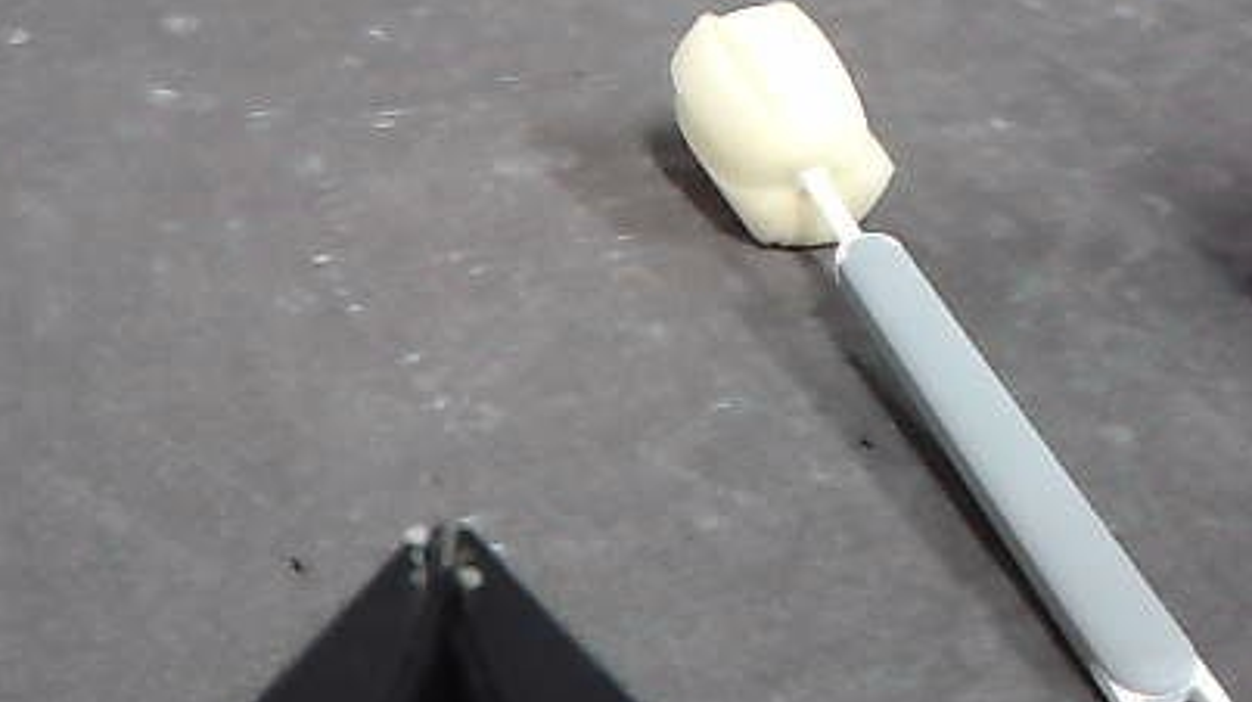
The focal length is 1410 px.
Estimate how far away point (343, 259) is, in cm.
42.3
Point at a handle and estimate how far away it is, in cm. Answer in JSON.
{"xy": [1141, 656], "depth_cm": 27.6}
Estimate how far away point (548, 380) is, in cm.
37.3
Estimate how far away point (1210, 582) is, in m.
0.313
